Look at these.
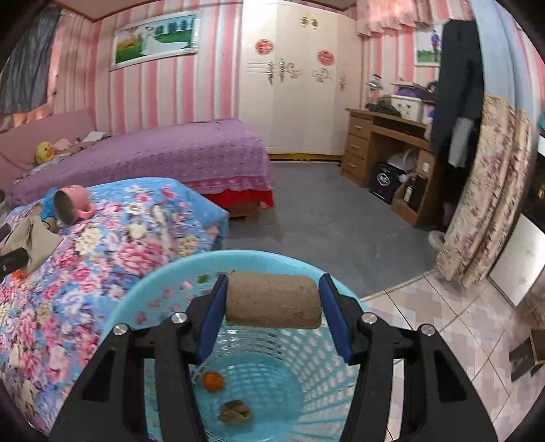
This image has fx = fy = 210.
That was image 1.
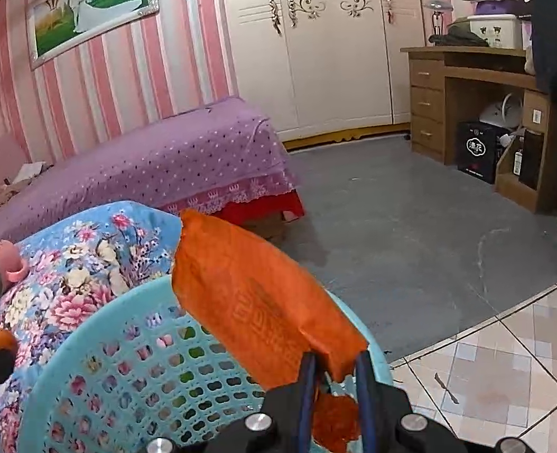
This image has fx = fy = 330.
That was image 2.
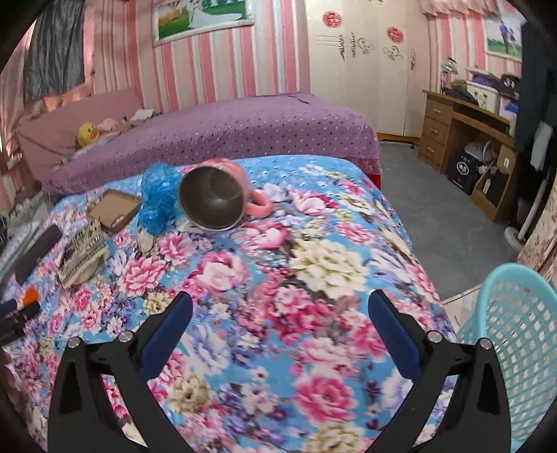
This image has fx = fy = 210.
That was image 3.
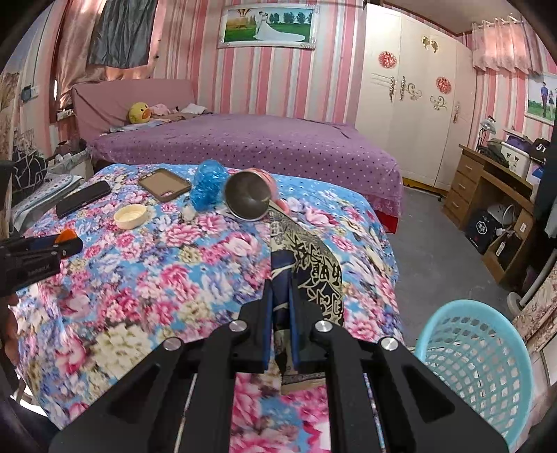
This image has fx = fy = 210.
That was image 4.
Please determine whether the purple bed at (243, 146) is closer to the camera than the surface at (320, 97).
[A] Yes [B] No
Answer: [A] Yes
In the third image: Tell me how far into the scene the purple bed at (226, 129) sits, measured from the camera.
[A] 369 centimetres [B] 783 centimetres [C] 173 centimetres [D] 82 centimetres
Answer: [D] 82 centimetres
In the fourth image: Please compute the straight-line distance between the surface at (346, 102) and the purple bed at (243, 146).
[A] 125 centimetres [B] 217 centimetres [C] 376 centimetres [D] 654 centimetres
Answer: [B] 217 centimetres
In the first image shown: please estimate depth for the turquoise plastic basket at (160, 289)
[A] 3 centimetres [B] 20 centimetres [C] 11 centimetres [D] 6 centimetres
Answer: [B] 20 centimetres
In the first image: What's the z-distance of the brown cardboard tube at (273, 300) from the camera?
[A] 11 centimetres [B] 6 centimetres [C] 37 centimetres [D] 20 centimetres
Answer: [A] 11 centimetres
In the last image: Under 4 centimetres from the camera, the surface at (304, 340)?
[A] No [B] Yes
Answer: [A] No
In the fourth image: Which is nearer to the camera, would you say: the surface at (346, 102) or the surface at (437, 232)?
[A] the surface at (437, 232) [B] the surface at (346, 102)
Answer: [A] the surface at (437, 232)
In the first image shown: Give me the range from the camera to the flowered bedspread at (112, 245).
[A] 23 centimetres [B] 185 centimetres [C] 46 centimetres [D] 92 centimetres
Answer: [A] 23 centimetres
